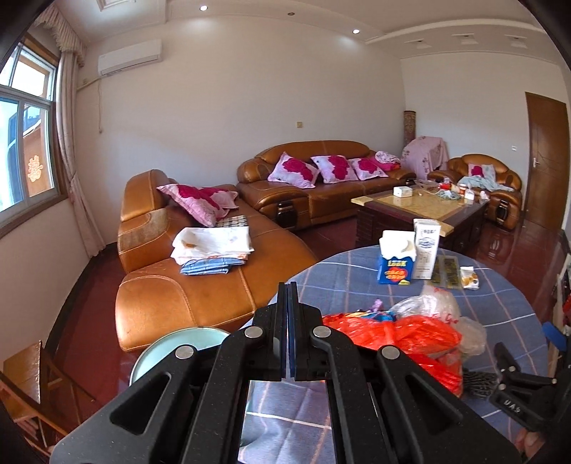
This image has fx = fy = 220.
Operator: What depth does the camera see the spot at 178,337 at (meters)? Format: JSON
Robot: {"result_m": 0.35}
Operator: What distance is there between pixel 299,190 and pixel 103,178 (meters)? Format: JSON
Robot: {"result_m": 2.22}
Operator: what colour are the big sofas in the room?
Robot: the sofas are brown.
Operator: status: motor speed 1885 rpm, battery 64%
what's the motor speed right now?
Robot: 1885 rpm
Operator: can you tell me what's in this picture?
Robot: it's a living room with brown sofas, pink and white cushions and a table in front with a checked cloth, some packets and a bright red-orange bag or wrapper on it, with dark gripper parts at the bottom.
Operator: Please estimate how far pixel 328,250 lies from the spot at 178,337. In meters, please. Format: JSON
Robot: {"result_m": 1.53}
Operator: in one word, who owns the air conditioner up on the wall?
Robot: unknown
